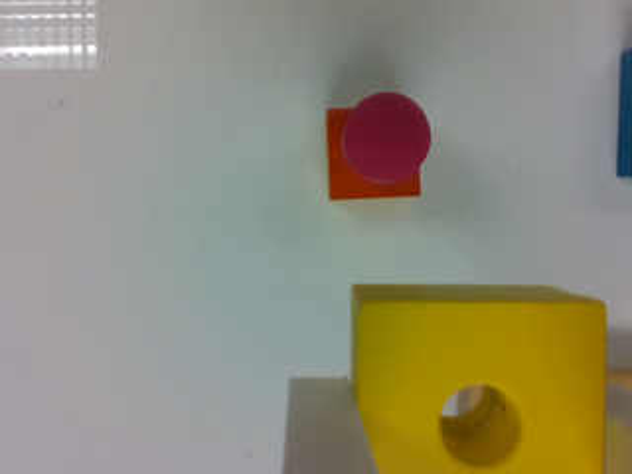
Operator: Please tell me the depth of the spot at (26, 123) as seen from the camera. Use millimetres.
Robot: Maybe 296 mm.
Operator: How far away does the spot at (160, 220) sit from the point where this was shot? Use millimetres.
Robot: The depth is 299 mm.
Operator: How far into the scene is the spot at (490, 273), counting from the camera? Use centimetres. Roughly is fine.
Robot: 30 cm.
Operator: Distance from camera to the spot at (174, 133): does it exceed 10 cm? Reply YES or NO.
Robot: YES
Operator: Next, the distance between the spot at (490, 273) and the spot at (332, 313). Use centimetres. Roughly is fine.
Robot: Roughly 8 cm.
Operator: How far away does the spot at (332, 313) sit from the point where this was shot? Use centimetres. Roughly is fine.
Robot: Estimated at 30 cm.
